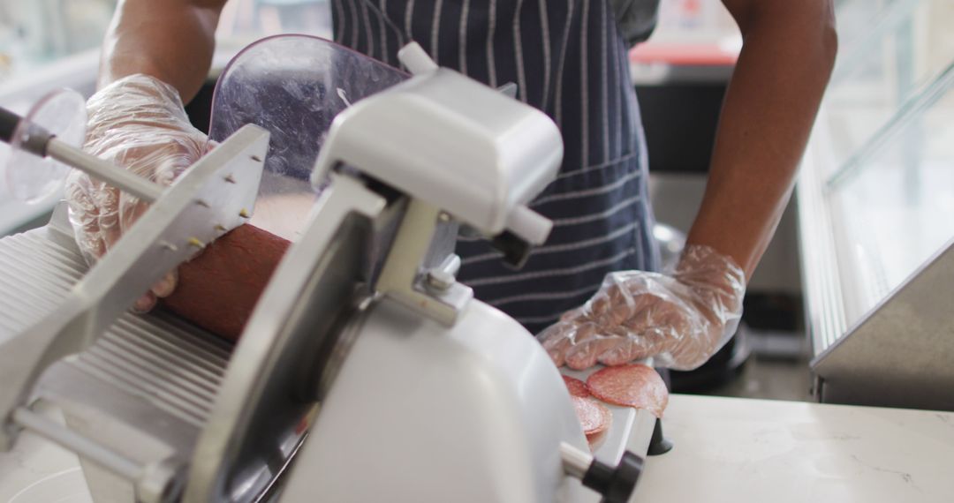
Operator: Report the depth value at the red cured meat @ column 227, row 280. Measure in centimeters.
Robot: Approx. 93.2 cm.
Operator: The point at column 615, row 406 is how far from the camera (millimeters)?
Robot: Approx. 1087 mm.
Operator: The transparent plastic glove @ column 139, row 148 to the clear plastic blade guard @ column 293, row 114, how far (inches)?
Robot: Approx. 5.1 in.
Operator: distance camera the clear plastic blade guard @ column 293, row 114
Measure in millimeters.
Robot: Approx. 1030 mm.
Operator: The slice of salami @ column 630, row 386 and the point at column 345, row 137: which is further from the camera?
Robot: The slice of salami @ column 630, row 386.
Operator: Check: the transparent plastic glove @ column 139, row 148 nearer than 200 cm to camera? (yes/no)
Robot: Yes.
